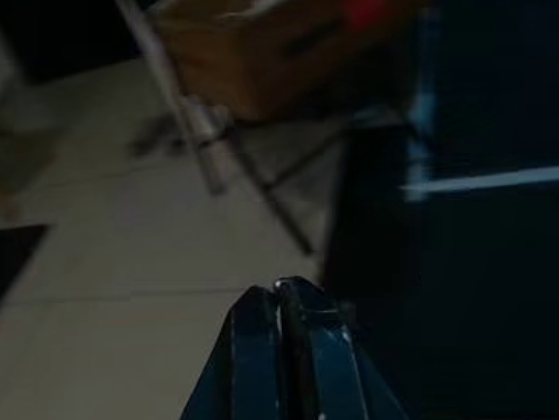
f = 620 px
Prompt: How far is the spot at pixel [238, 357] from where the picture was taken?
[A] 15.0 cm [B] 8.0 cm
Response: B

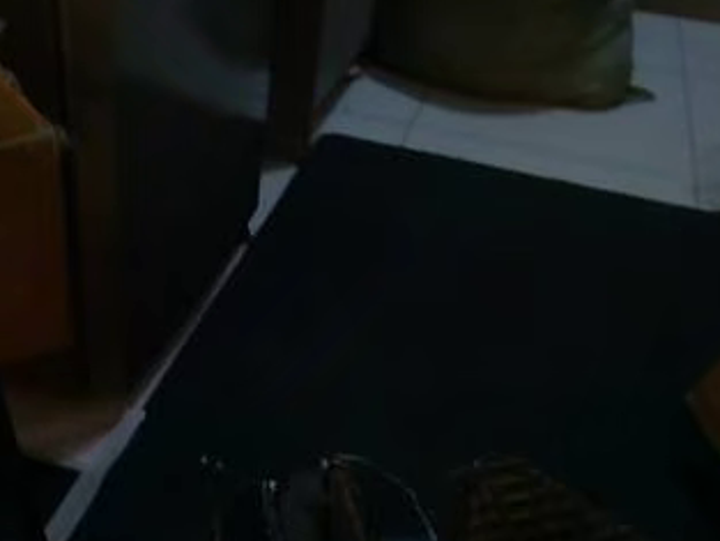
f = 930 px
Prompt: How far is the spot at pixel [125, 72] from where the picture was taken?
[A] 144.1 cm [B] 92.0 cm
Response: B

